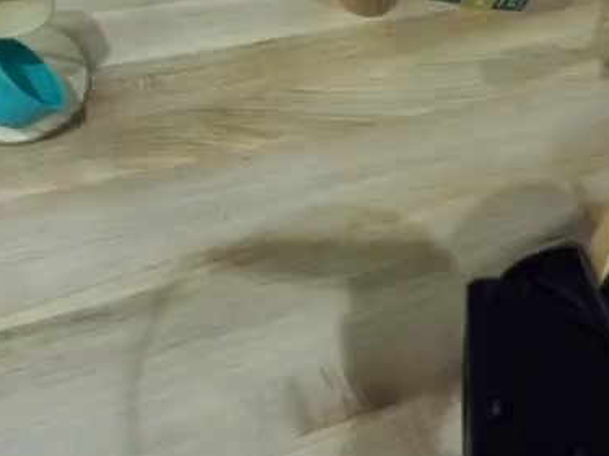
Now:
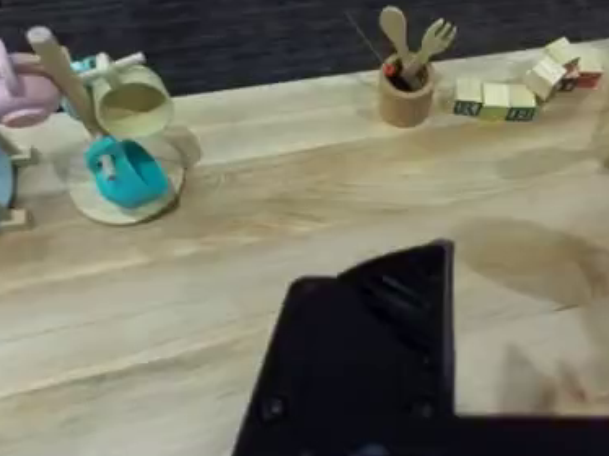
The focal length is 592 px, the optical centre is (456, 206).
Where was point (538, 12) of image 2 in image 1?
out of view
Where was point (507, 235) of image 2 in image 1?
[492, 153]
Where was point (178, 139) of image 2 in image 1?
[75, 29]
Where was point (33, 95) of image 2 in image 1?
out of view
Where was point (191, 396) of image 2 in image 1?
[122, 352]
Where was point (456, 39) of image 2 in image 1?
out of view
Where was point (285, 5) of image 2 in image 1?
out of view
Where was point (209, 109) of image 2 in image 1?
out of view
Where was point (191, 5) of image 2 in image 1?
out of view
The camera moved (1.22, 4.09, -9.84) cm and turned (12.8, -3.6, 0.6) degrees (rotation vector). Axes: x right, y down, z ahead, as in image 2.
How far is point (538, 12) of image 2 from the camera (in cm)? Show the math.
Match in image 1: out of view, so can't triangulate
Depth by eye ~ 193.3 cm
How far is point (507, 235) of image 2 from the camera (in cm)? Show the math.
Match in image 1: (492, 153)
Lens distortion: small
Corrected for the turn = (492, 153) rotated by (-12.8, 3.6, -0.6) degrees = (530, 285)
Shift in y = 285 - 235 = 50 px
Pixels from centre = 285 - 206 = 79 px
Depth = (focal length * move down - pixels from centre * move ahead) / shift = (592 * 4.09 - 79 * (-9.84)) / 50 = (2421.28 - (-777.36)) / 50 = 3198.64 / 50 = 64.0 cm
